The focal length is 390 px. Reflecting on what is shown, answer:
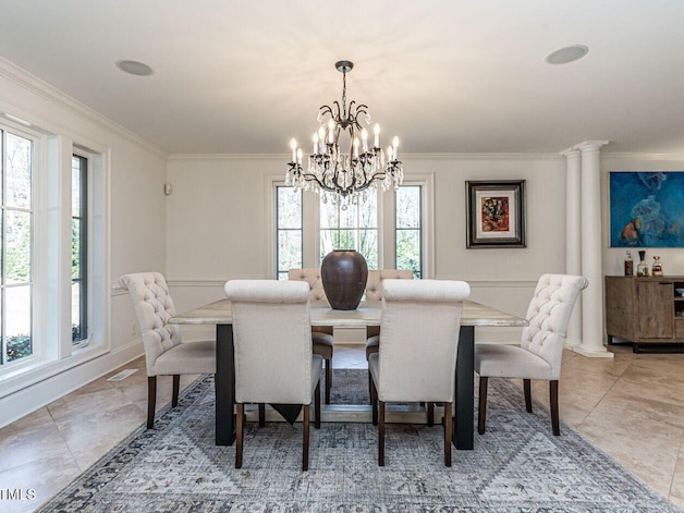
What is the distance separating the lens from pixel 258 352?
6.36 feet

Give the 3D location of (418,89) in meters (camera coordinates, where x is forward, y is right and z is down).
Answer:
(2.89, 0.57, -1.23)

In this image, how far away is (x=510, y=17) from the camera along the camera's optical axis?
201cm

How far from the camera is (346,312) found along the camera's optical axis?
248 cm

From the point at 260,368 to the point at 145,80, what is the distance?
7.19 ft

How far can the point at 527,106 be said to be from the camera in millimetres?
3230

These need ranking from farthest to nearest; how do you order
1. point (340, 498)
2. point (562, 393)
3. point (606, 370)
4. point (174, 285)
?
point (174, 285), point (606, 370), point (562, 393), point (340, 498)

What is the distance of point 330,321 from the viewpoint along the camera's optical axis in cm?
214

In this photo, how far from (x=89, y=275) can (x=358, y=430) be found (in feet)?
9.03

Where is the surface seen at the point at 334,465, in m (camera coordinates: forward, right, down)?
(1.98, -0.04, 1.05)

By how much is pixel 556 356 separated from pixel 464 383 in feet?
2.03

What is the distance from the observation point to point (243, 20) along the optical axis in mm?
2033

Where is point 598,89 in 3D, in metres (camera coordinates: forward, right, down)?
(2.90, 1.90, -1.24)

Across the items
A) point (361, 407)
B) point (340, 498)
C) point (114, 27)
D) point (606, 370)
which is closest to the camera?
point (340, 498)

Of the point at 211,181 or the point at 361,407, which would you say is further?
the point at 211,181

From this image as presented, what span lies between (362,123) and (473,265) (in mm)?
2299

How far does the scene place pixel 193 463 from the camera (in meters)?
2.01

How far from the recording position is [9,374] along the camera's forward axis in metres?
2.62

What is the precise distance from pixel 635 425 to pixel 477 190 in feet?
9.68

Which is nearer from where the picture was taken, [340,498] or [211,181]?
[340,498]

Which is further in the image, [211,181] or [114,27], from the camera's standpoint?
[211,181]

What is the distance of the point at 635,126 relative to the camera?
3754 millimetres

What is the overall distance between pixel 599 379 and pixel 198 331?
4.31 m
